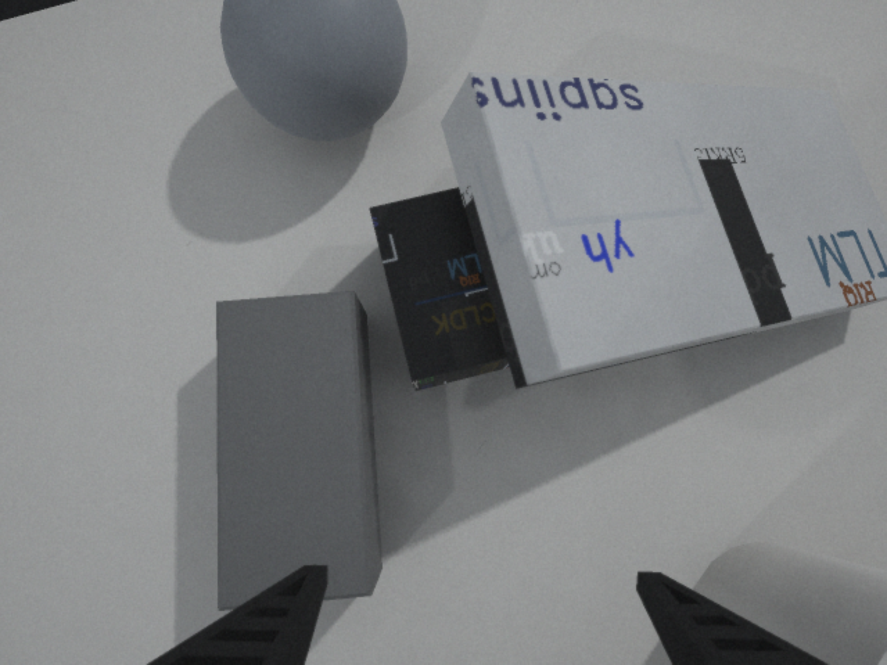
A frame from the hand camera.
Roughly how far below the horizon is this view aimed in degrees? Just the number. 79
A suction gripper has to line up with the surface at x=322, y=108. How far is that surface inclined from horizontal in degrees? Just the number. 77
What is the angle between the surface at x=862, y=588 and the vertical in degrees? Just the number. 0
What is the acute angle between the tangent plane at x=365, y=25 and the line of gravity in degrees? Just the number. 42
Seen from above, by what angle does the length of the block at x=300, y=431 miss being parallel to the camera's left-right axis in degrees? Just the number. 85
